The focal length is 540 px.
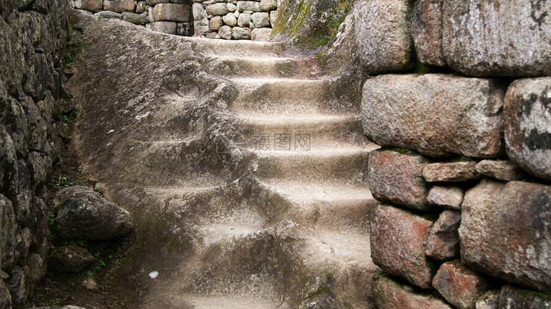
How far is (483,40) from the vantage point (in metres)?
2.05

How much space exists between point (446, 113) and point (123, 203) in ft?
8.50

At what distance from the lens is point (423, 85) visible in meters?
2.36

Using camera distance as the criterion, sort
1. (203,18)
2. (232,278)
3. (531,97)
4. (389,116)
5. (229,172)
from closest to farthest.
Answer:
(531,97), (389,116), (232,278), (229,172), (203,18)

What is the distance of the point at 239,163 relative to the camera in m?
4.06

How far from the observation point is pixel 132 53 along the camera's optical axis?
17.8 feet

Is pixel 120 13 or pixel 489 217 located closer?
pixel 489 217

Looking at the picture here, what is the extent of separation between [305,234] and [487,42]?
5.60ft

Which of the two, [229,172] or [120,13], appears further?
[120,13]

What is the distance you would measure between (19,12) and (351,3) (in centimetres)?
307

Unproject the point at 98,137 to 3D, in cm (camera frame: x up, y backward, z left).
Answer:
(14, -460, 152)

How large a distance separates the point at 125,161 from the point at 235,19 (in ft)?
19.6

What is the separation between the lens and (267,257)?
11.1 feet

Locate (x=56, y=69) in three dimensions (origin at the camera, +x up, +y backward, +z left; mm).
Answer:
(761, -4756, 1947)

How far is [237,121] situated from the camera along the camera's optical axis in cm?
437

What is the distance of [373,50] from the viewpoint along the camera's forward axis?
266cm

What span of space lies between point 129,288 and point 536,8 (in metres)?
2.78

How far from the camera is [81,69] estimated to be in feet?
17.1

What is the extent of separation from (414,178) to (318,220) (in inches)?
44.7

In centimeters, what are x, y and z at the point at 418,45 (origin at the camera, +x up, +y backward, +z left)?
(49, -241, -64)

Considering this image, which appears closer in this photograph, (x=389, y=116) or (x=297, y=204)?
(x=389, y=116)

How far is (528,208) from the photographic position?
1887 mm

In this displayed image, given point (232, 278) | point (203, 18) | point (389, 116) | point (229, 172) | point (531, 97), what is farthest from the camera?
point (203, 18)
